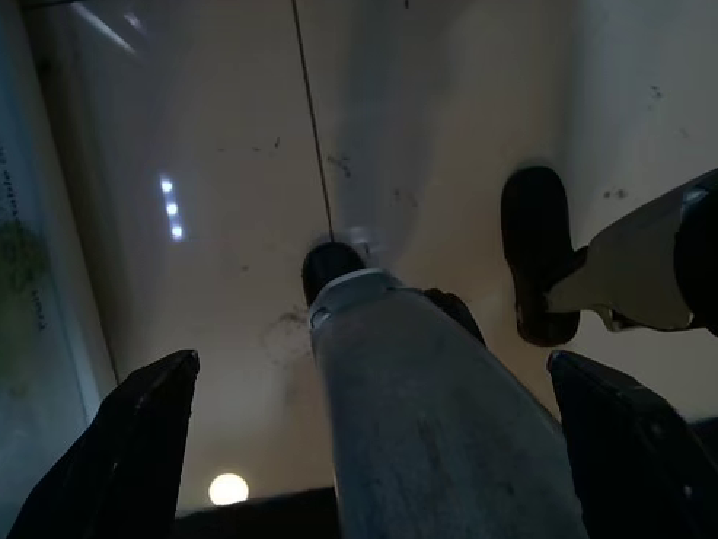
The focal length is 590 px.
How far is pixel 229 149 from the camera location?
0.579 metres

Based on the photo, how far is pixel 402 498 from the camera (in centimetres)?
13.2

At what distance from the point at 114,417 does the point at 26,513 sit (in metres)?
0.017

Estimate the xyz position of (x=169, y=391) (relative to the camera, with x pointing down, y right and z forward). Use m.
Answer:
(0.020, -0.031, 0.093)

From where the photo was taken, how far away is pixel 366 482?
0.141 metres

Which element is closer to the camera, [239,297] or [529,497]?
[529,497]

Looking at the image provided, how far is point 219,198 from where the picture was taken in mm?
586

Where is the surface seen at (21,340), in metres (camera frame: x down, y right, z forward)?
(0.055, -0.267, 0.441)

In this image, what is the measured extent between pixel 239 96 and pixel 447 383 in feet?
1.547

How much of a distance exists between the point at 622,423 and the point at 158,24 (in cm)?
57.6

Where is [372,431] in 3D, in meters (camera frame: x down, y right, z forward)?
(0.044, 0.003, 0.157)

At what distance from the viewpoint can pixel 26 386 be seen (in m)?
0.439

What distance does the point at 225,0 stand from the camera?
55.4 cm

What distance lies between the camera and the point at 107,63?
0.547 m

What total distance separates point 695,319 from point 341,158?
0.363 m

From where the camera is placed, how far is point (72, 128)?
55.0 cm

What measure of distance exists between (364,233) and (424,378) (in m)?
0.443

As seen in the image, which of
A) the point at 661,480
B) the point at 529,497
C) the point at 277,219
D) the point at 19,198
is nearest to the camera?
the point at 661,480

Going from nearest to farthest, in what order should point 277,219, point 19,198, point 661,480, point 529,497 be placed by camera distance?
point 661,480 < point 529,497 < point 19,198 < point 277,219

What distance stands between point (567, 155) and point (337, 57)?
0.257 metres

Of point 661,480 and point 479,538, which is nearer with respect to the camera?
point 661,480

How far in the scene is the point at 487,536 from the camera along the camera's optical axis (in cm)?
11.5

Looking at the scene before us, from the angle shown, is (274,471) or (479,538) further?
(274,471)
